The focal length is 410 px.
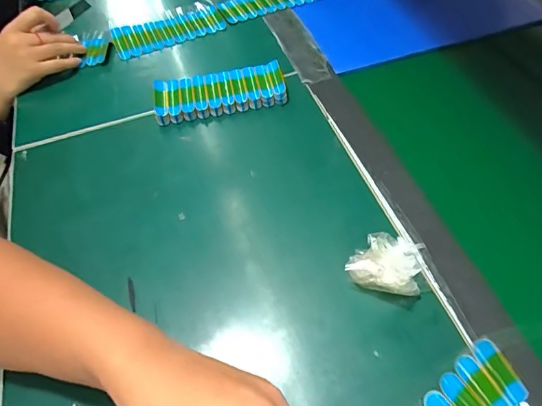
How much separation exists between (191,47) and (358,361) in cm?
47.2

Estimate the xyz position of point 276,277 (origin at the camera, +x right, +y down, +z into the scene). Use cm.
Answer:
(0.5, 6.5, 35.8)

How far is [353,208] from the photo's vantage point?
1.272 feet

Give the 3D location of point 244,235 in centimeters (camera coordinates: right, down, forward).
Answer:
(-2.4, 3.1, 38.7)

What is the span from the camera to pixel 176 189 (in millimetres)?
430

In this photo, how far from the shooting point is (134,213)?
0.420 m

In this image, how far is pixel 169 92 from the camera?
1.638 ft

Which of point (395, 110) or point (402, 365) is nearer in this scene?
point (402, 365)

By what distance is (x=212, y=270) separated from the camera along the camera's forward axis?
1.211ft

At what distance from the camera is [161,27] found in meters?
0.584

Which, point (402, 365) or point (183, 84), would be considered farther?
point (183, 84)

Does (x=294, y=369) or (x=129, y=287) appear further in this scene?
(x=129, y=287)

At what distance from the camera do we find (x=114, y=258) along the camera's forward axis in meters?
0.387

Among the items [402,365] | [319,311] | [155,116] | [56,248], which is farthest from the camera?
[155,116]

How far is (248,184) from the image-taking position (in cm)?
42.6

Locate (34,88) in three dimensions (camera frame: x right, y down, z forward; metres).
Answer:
(-0.300, -0.147, 0.542)

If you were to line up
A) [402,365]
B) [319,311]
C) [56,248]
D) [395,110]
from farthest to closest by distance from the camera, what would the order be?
[395,110] → [56,248] → [319,311] → [402,365]

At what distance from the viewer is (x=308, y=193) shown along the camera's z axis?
40.2cm

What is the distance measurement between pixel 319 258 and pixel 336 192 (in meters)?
0.072

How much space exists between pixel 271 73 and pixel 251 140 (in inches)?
3.98

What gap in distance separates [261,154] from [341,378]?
9.44 inches

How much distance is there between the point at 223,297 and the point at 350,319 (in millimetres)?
108

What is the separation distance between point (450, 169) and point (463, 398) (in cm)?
46.7
